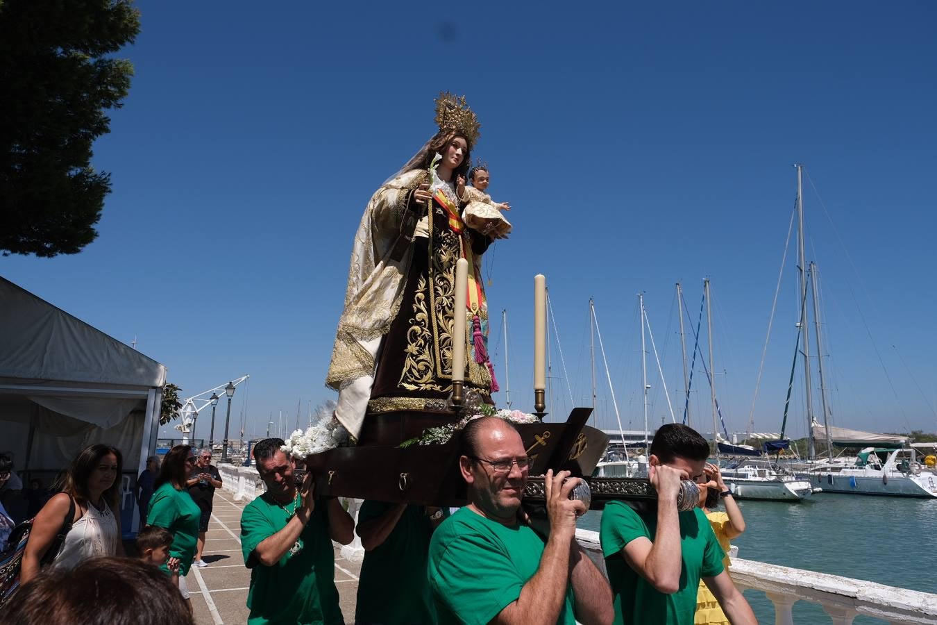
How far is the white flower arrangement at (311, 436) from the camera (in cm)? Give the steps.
Endpoints: (282, 450), (342, 425)
Physical size ≈ 34.7 cm
Size in the image = √((342 - 282)² + (450 - 425)²) = 65 px
Focal length ≈ 620 px
Depth = focal length · physical size / size in the image = 620 · 34.7 / 65 = 331.0 cm
